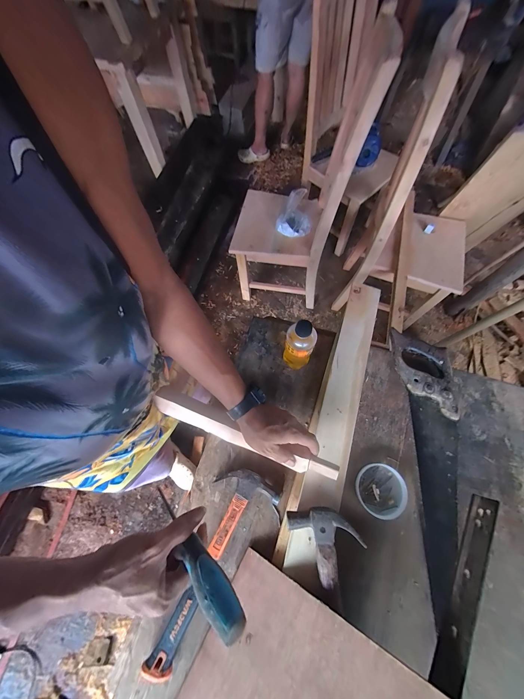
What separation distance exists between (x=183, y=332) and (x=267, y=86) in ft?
7.98

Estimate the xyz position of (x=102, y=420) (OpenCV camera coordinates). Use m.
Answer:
(-0.204, 0.091, 0.308)

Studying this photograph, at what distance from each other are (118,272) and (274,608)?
54.1 cm

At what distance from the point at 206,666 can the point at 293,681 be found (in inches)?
5.54

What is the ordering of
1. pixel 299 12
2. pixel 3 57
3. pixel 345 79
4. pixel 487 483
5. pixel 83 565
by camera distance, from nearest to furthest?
pixel 3 57 < pixel 83 565 < pixel 487 483 < pixel 345 79 < pixel 299 12

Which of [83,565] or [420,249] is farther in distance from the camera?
[420,249]

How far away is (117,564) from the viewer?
0.25m

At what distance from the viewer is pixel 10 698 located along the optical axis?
934 mm

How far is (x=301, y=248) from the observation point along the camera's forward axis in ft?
3.94

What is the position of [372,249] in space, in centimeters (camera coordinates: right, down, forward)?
(50.7, -45.7, 110.0)

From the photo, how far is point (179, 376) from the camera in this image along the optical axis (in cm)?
58.4

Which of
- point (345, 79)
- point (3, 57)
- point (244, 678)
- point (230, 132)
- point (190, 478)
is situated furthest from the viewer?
point (230, 132)

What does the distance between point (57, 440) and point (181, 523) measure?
17.3 cm

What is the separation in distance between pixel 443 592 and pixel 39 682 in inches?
62.19

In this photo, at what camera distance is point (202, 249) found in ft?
5.52

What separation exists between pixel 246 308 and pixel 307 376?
107.3 cm

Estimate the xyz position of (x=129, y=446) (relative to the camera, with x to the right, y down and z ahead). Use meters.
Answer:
(-0.284, 0.209, 0.517)

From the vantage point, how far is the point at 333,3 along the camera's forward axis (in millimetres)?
1089

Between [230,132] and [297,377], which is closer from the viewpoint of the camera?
[297,377]

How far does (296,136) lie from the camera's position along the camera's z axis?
212.6 centimetres

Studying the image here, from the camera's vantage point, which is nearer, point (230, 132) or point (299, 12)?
point (299, 12)

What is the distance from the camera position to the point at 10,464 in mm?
229

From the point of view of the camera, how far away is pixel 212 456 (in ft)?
1.67
